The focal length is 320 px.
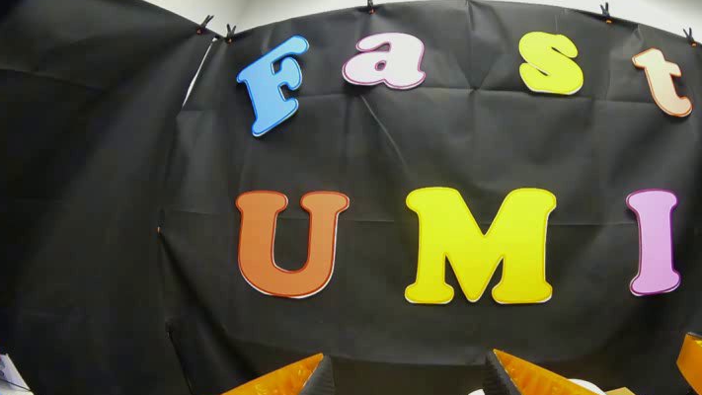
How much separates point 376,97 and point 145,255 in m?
0.756

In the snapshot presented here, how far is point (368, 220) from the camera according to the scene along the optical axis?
0.693m

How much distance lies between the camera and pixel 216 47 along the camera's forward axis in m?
0.891

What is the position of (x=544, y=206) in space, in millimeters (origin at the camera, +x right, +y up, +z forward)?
(434, -16, 617)

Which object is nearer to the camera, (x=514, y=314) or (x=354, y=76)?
(x=514, y=314)

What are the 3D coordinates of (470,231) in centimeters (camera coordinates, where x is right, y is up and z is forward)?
(25.7, -8.2, 64.3)

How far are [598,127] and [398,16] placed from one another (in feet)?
2.139

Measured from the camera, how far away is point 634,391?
1.321 feet

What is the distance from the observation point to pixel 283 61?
817 millimetres

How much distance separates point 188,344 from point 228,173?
556 millimetres

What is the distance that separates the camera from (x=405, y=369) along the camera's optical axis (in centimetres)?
61.7

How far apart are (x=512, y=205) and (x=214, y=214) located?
727 mm

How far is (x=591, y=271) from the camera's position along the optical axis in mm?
547

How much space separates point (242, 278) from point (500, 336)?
63.6 cm

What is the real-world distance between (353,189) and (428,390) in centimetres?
56.9

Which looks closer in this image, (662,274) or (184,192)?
(662,274)

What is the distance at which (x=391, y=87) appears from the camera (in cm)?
73.4

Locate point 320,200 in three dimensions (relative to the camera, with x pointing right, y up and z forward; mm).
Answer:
(-71, -8, 720)

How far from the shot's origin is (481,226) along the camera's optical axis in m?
0.646

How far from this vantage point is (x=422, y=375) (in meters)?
0.606
